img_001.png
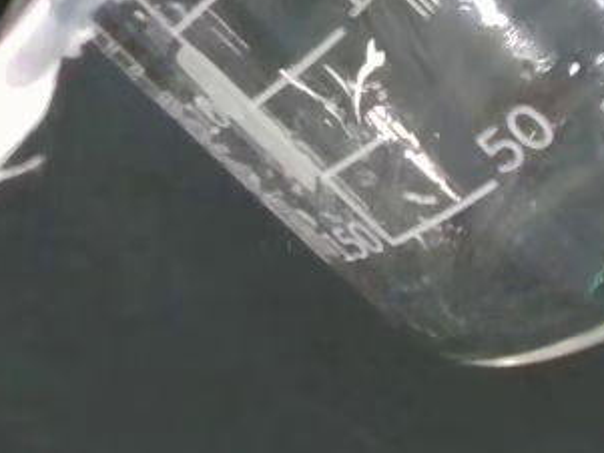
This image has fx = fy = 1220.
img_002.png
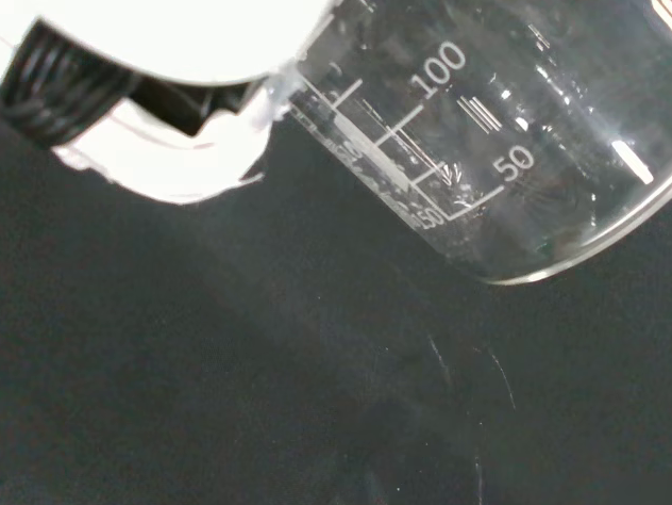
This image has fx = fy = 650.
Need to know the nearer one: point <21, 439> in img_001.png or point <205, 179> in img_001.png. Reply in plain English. The closer one is point <21, 439> in img_001.png.
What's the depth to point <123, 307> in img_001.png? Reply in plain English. I'd say 28.4cm.
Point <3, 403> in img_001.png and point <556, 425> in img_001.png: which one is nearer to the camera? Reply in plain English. Should be point <3, 403> in img_001.png.
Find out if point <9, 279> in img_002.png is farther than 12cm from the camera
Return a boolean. True
